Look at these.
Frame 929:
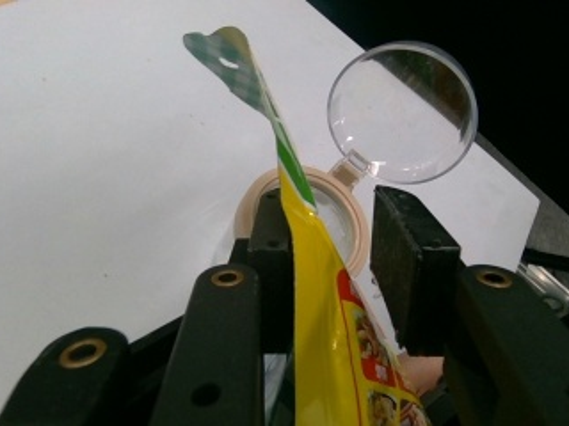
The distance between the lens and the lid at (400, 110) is 21.0 cm.
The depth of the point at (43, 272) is 25.0 cm.
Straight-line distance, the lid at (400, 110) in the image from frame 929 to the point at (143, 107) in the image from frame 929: 21.8 cm.
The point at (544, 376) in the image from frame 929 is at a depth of 5.1 cm.
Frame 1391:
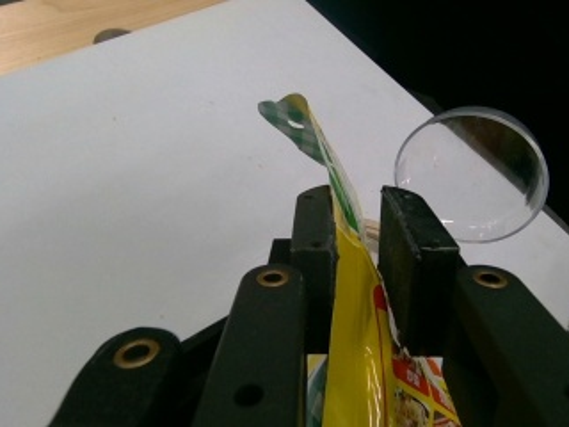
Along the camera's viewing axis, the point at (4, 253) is 25.8 cm out.
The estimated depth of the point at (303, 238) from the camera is 8.4 cm.
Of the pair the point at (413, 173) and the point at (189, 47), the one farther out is the point at (189, 47).
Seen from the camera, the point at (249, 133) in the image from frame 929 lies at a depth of 35.1 cm.
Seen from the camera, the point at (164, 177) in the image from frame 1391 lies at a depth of 31.6 cm.
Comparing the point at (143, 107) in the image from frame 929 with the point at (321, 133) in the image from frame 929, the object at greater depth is the point at (321, 133) in the image from frame 929.
